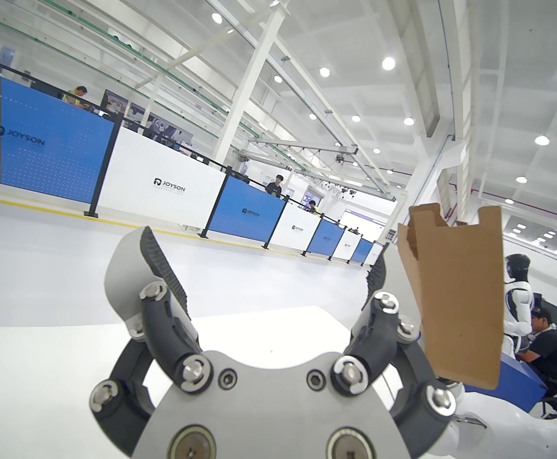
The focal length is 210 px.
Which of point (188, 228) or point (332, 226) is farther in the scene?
point (332, 226)

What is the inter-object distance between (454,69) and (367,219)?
419.4 cm

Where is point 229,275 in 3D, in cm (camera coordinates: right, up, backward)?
(-48.8, -46.8, -241.6)

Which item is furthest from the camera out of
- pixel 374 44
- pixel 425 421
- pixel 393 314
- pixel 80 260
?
pixel 374 44

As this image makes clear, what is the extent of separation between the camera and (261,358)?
482 millimetres

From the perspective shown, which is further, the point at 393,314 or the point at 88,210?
the point at 88,210

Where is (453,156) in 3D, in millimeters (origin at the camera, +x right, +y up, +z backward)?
(4556, 1967, -4958)

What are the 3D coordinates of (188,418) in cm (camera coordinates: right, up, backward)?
(-2.1, -4.6, -4.9)

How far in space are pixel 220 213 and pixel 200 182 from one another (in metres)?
0.59

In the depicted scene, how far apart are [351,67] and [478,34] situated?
2277mm

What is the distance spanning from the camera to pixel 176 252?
92.70 inches

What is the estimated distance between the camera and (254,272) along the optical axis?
111.17 inches

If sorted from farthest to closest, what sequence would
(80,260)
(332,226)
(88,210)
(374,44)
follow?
1. (332,226)
2. (374,44)
3. (88,210)
4. (80,260)

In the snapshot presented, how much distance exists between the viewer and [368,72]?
4.21 m

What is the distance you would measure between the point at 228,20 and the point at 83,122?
2639mm

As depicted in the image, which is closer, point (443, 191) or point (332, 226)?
point (332, 226)

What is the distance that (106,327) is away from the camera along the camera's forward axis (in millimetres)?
378

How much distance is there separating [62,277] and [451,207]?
10.22 m

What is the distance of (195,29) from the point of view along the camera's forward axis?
398.0cm

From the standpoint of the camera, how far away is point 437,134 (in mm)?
5146

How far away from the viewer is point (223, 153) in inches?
122.83

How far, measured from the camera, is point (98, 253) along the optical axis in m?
1.66

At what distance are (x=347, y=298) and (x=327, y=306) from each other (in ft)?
2.54
